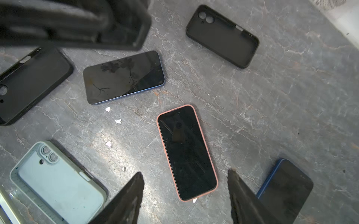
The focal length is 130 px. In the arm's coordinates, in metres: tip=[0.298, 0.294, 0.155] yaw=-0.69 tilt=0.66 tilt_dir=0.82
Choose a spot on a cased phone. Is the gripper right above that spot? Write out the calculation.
Cased phone: at (186, 153)
Spot straight below the gripper: (179, 153)
Error right in the image ~ 0.013 m
Error up in the image ~ 0.000 m
Image right, in the arm's axes = (cos(yaw), sin(yaw)) = (cos(-0.69), sin(-0.69)) = (0.771, -0.637)
Image up, in the arm's axes = (-sin(yaw), cos(yaw)) = (0.637, 0.771)
Move = error right * image right + error up * image up = 0.013 * (0.771, -0.637) + 0.000 * (0.637, 0.771) = (0.010, -0.008) m
New position = tip + move = (0.298, 0.294) + (0.010, -0.008) = (0.308, 0.286) m
Length of the move = sqrt(0.010**2 + (-0.008)**2) = 0.013 m
Lined up (within 0.02 m)? 0.013 < 0.02, so yes
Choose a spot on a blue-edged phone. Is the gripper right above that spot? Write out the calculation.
Blue-edged phone: at (124, 77)
Spot straight below the gripper: (179, 153)
Error right in the image ~ -0.105 m
Error up in the image ~ 0.131 m
Image right, in the arm's axes = (cos(yaw), sin(yaw)) = (cos(-0.69), sin(-0.69)) = (0.771, -0.637)
Image up, in the arm's axes = (-sin(yaw), cos(yaw)) = (0.637, 0.771)
Move = error right * image right + error up * image up = -0.105 * (0.771, -0.637) + 0.131 * (0.637, 0.771) = (0.002, 0.168) m
New position = tip + move = (0.298, 0.294) + (0.002, 0.168) = (0.300, 0.462) m
Length of the move = sqrt(0.002**2 + 0.168**2) = 0.168 m
Lined up (within 0.02 m)? 0.168 >= 0.02, so no
